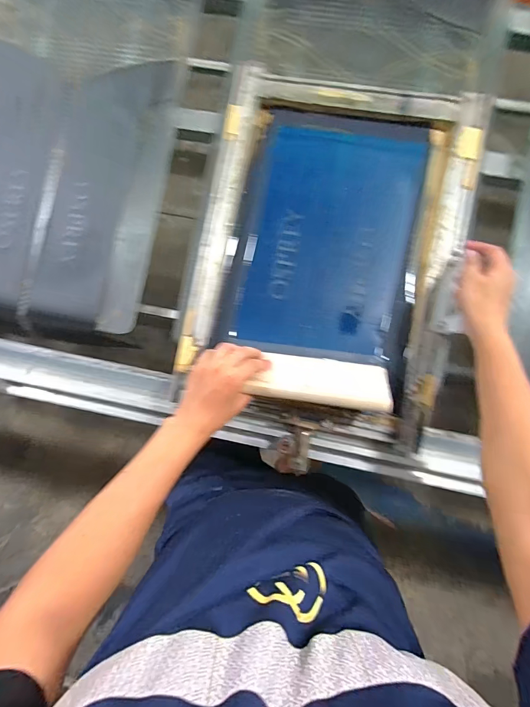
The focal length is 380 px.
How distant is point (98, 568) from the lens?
353 millimetres

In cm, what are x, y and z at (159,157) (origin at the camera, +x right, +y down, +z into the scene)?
(-18.0, -33.2, 63.7)

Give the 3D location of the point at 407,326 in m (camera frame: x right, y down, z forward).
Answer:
(0.225, -0.043, 0.594)

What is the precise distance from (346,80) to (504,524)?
652 millimetres

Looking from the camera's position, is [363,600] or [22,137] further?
[22,137]

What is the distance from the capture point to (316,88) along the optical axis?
1.980 ft

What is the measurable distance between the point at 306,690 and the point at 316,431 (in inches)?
14.49

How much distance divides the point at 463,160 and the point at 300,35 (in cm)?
34.1

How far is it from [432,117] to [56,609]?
2.546 feet

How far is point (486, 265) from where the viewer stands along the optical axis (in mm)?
502

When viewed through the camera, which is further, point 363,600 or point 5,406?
point 5,406

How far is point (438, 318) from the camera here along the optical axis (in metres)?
0.561

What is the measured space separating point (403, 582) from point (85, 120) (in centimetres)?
153.9

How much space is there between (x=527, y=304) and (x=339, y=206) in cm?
33.8

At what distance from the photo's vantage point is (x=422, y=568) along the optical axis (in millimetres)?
1228

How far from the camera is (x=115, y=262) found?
0.639 m

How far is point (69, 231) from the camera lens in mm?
666

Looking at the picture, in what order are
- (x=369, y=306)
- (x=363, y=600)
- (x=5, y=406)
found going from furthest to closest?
(x=5, y=406) → (x=369, y=306) → (x=363, y=600)

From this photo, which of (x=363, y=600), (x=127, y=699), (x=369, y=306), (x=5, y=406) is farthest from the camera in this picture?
(x=5, y=406)

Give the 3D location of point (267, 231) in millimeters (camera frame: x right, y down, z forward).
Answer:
(3, -203, 626)

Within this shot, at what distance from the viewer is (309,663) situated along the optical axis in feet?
0.779

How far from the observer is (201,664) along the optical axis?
22.3 cm
